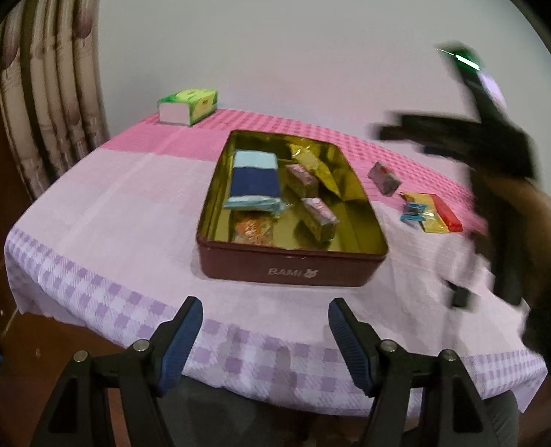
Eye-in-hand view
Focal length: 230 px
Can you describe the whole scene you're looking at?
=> I'm looking at a table covered with a pink, white and purple cloth, with an open container holding several small packs. More small packets lie on the cloth to the right, and a green-and-yellow box sits towards the back left. There's a curtain on the left, a plain pale wall behind, and a blurred dark shape on the right.
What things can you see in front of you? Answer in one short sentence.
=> I can see a table with a checked cloth, an open container of small packs, a few more small packets, a green-and-yellow box, a curtain and black gripper fingers.
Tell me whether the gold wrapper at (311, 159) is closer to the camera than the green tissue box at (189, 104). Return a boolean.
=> True
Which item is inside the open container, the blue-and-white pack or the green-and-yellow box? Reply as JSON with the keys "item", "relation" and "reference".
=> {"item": "blue-and-white pack", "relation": "in", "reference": "open container"}
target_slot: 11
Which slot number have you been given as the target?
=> The target slot is 11.
